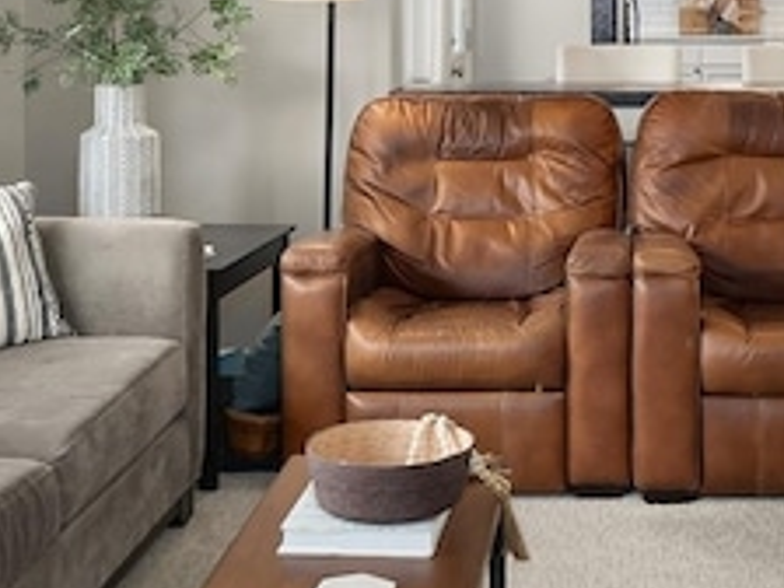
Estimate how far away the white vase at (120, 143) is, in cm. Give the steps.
Opposite edges: (120, 84), (119, 218)
Physical span ≈ 36.8 cm
Apparent span = √((120 - 119)² + (218 - 84)²) = 134 px
Focal length ≈ 1740 px
Depth = focal length · physical span / apparent span = 1740 · 36.8 / 134 = 477.9 cm
